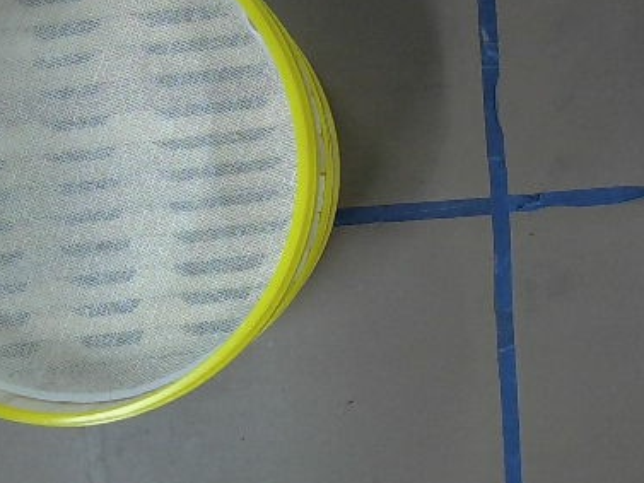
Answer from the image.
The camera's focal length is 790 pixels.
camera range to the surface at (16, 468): 48.7 cm
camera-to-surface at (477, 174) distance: 44.2 cm
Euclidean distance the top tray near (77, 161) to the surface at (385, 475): 24.9 cm
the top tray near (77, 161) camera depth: 36.8 cm
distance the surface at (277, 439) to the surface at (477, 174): 19.4 cm
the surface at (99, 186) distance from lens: 36.9 cm
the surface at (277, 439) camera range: 47.1 cm
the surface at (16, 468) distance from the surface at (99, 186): 21.4 cm
